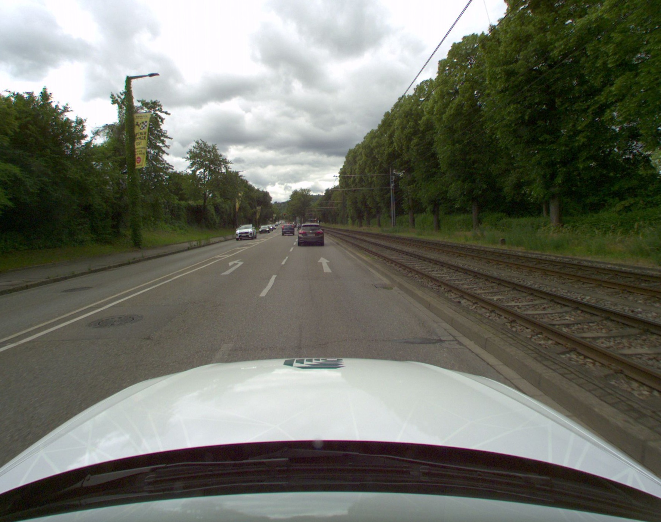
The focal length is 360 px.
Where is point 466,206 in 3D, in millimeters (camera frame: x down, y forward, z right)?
(-4768, 31785, 11688)

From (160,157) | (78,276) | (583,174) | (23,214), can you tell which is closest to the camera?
(78,276)

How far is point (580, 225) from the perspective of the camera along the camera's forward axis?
18466mm

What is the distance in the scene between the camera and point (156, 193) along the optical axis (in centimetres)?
2352

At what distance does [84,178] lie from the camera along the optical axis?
1565 centimetres

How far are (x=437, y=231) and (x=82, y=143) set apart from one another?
2649cm

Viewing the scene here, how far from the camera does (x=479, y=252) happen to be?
18080 millimetres

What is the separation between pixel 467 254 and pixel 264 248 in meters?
11.5

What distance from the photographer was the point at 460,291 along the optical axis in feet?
27.1

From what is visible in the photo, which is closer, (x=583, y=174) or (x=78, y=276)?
(x=78, y=276)

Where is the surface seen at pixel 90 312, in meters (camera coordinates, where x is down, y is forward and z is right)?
(0.92, 6.54, -4.43)

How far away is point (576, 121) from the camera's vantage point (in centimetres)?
1677

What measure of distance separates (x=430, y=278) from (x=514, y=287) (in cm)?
213

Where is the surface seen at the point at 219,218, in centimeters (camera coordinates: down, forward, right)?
(-662, 5503, -1733)

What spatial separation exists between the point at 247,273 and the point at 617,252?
39.4ft

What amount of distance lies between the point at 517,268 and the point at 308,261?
24.2ft

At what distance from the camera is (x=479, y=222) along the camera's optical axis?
90.9 feet

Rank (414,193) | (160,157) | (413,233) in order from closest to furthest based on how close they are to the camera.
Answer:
(160,157)
(413,233)
(414,193)

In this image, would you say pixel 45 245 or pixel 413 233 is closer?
pixel 45 245

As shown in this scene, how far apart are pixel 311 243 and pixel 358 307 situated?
57.7ft

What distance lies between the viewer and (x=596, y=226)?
681 inches

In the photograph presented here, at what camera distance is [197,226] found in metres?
48.0

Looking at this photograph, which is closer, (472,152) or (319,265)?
(319,265)
